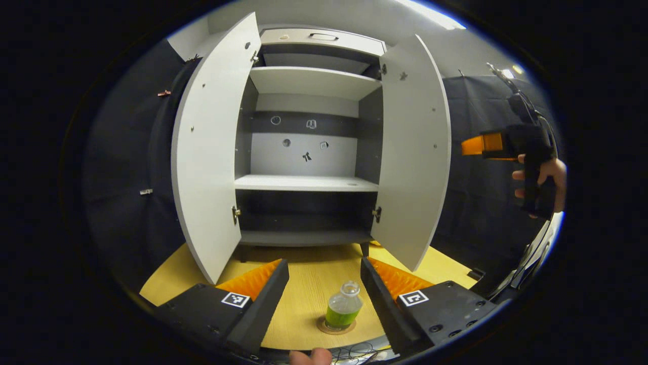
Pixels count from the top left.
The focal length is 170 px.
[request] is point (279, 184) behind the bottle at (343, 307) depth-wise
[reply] Yes
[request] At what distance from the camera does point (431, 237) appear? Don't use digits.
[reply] Twenty-nine centimetres
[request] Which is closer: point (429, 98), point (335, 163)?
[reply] Point (429, 98)
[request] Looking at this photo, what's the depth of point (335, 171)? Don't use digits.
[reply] Seventy-six centimetres
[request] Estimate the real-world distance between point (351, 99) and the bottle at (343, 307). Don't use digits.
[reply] Eighty-nine centimetres
